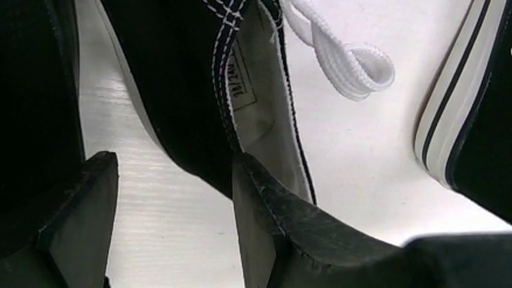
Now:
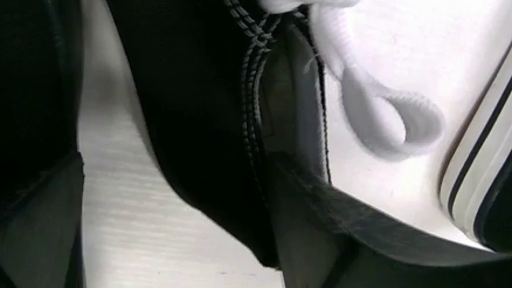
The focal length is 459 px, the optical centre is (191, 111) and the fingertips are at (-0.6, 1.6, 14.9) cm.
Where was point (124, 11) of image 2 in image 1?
out of view
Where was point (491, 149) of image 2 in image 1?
[457, 101]
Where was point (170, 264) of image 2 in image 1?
[172, 228]
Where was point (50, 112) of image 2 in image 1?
[54, 94]
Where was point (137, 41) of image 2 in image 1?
[125, 26]
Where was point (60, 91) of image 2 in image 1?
[61, 75]
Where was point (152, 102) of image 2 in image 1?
[144, 79]
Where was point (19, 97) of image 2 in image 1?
[26, 83]
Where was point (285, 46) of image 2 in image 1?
[259, 18]
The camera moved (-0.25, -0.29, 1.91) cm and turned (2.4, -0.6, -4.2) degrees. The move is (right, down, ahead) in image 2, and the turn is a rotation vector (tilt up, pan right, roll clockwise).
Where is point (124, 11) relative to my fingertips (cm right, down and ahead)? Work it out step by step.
In image 1: out of view, so can't triangulate
Estimated depth ≈ 13.5 cm
Right of the camera = (x - centre x) * depth / focal length = (124 - 191) * 13.5 / 459 = -2.0 cm
Down from the camera = (y - centre y) * depth / focal length = (11 - 111) * 13.5 / 459 = -2.9 cm
Offset = (right, down, depth) - fingertips = (-2.0, -2.9, 13.5) - (-0.6, 1.6, 14.9) = (-1.4, -4.5, -1.4) cm
If I closed now, would that point be between the fingertips? no
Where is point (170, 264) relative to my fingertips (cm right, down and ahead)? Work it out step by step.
In image 1: (172, 228)
Lens distortion: small
Without the rotation = (172, 228) rotated by (-2.4, 0.6, 4.2) degrees = (167, 247)
Parallax in y = 247 - 264 = -17 px
Pixels from centre = 247 - 111 = 136 px
Depth = (focal length * move down - pixels from centre * move ahead) / parallax = (459 * (-0.29) - 136 * 1.91) / (-17) = (-133.11 - 259.76) / (-17) = -392.87 / (-17) = 23.1 cm
Right of the camera = (x - centre x) * depth / focal length = (170 - 191) * 23.1 / 459 = -1.1 cm
Down from the camera = (y - centre y) * depth / focal length = (264 - 111) * 23.1 / 459 = 7.7 cm
Offset = (right, down, depth) - fingertips = (-1.1, 7.7, 23.1) - (-0.6, 1.6, 14.9) = (-0.5, 6.1, 8.2) cm
If I closed now, would that point be between the fingertips? no
